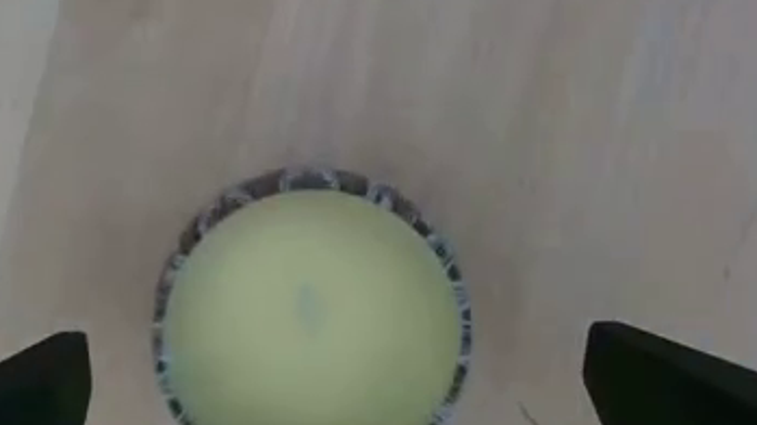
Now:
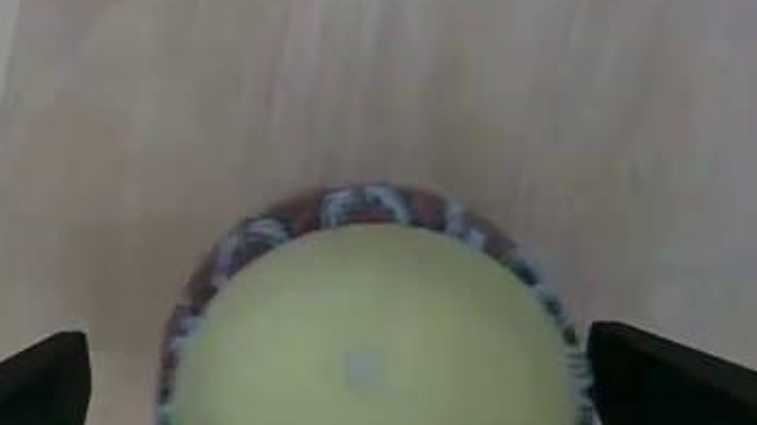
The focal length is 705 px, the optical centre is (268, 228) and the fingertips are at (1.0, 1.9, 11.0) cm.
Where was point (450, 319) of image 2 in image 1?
[363, 260]
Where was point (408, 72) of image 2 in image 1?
[349, 84]
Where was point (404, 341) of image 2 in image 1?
[338, 278]
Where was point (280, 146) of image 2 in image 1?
[248, 139]
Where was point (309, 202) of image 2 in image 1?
[269, 178]
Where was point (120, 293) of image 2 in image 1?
[117, 255]
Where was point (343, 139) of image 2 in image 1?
[297, 134]
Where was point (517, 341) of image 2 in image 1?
[416, 279]
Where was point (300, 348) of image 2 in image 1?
[253, 279]
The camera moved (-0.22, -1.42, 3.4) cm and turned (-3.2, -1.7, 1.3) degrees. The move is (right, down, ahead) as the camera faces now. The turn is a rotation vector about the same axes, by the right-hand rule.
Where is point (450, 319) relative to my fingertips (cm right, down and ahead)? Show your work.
In image 1: (363, 260)
Lens distortion: small
Corrected for the turn = (363, 260) rotated by (3.2, 1.7, -1.3) degrees = (385, 218)
Disparity in y = 218 − 319 = -101 px
Pixels from centre = 218 − 228 = -10 px
Depth = (focal length × move down − pixels from centre × move ahead) ÷ disparity = (705 × (-1.42) − (-10) × 3.4) ÷ (-101) = (-1001.1 − (-34)) ÷ (-101) = -967.1 ÷ (-101) = 9.6 cm
Right of the camera = (x − centre x) × depth ÷ focal length = (450 − 268) × 9.6 ÷ 705 = 2.5 cm
Down from the camera = (y − centre y) × depth ÷ focal length = (319 − 228) × 9.6 ÷ 705 = 1.2 cm
From the fingertips = (right, down, depth) − fingertips = (2.5, 1.2, 9.6) − (1.0, 1.9, 11.0) = (1.5, -0.7, -1.4) cm
Between the fingers? maybe
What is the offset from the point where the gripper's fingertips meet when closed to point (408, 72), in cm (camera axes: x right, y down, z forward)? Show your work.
In image 1: (349, 84)
Lens distortion: small
Corrected for the turn = (349, 84) rotated by (3.2, 1.7, -1.3) degrees = (368, 40)
Disparity in x = 368 − 408 = -40 px
Pixels from centre = 368 − 268 = 100 px
Depth = (focal length × move right − pixels from centre × move ahead) ÷ disparity = (705 × (-0.22) − 100 × 3.4) ÷ (-40) = (-155.1 − 340) ÷ (-40) = -495.1 ÷ (-40) = 12.4 cm
Right of the camera = (x − centre x) × depth ÷ focal length = (408 − 268) × 12.4 ÷ 705 = 2.5 cm
Down from the camera = (y − centre y) × depth ÷ focal length = (72 − 228) × 12.4 ÷ 705 = -2.7 cm
From the fingertips = (right, down, depth) − fingertips = (2.5, -2.7, 12.4) − (1.0, 1.9, 11.0) = (1.5, -4.6, 1.4) cm
Between the fingers? no
